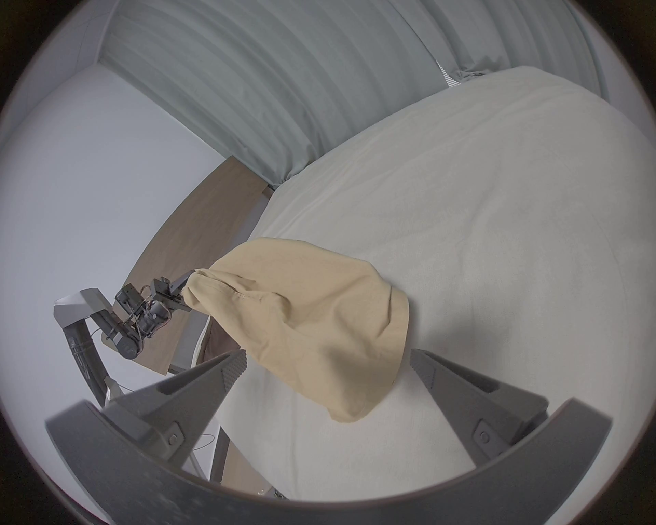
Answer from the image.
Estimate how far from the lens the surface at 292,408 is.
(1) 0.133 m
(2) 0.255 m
2
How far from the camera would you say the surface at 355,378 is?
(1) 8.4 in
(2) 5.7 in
2
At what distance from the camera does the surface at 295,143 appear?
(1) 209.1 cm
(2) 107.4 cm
2
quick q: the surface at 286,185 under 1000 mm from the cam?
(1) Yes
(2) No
2
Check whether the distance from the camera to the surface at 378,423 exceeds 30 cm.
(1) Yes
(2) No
2
